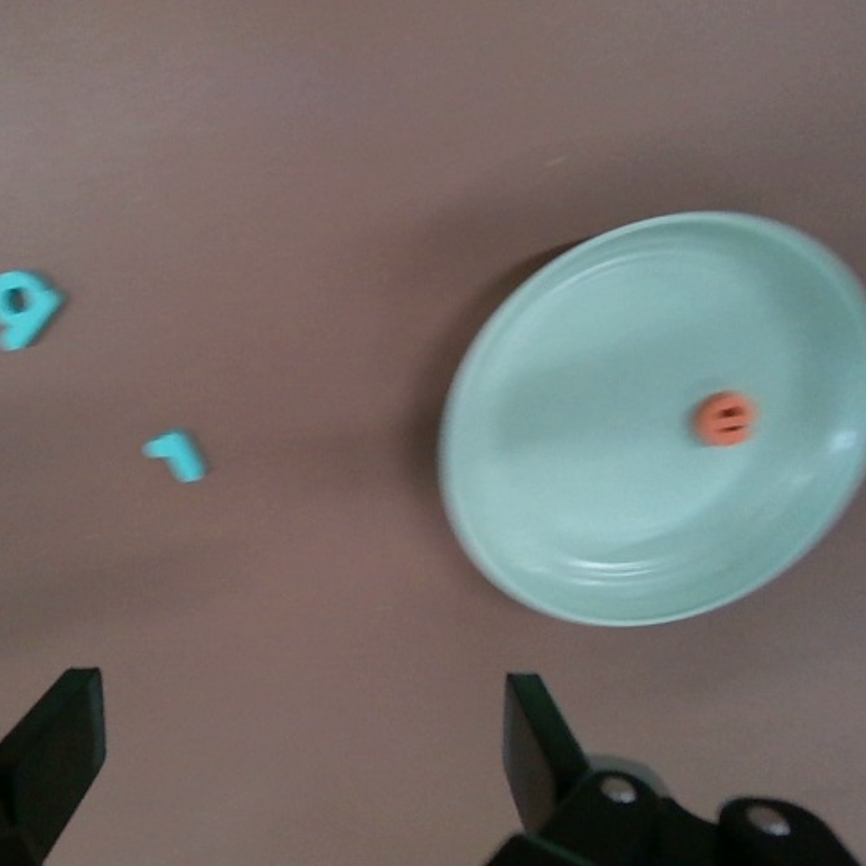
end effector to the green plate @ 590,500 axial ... 18.2 cm
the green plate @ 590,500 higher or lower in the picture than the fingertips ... higher
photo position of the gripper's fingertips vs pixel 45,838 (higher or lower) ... higher
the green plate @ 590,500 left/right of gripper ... right
